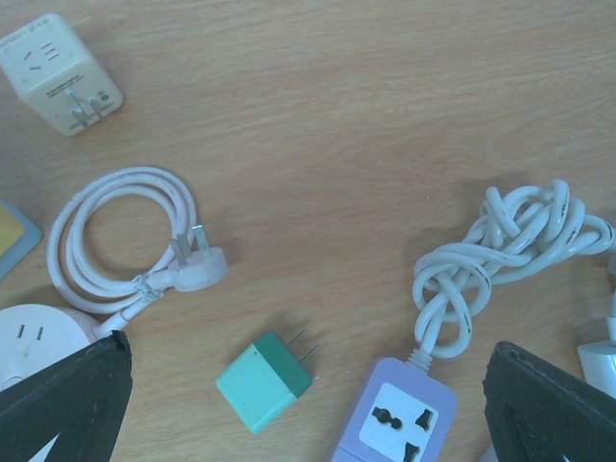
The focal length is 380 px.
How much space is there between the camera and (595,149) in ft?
0.93

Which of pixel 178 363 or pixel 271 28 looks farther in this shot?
pixel 271 28

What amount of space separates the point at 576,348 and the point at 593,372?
0.02 meters

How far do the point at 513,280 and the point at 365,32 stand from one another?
23.5cm

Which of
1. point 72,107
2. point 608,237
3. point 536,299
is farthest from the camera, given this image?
point 72,107

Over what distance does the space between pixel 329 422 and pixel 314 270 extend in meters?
0.10

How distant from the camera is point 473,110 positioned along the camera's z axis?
0.30 m

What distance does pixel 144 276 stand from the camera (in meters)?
0.25

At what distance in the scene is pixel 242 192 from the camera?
0.28 metres

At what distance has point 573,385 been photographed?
0.07 m

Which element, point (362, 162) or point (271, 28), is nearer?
point (362, 162)

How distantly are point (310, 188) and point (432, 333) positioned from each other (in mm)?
129

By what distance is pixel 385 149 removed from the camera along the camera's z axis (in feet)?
0.95

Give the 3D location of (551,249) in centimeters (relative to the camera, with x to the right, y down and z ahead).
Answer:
(14.3, 1.1, 22.4)

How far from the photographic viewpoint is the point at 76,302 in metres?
0.26

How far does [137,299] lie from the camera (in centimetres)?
25.1

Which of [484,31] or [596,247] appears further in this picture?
[484,31]

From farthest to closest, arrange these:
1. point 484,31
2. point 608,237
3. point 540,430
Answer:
point 484,31, point 608,237, point 540,430

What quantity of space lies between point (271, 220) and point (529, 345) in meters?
0.19

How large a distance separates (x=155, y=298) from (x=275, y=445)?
0.12 meters

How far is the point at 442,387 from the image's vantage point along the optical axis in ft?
0.69

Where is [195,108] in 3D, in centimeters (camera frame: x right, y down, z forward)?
(-9.2, -10.0, 30.9)

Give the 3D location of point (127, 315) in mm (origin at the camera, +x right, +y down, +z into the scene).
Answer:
(-117, 55, 246)
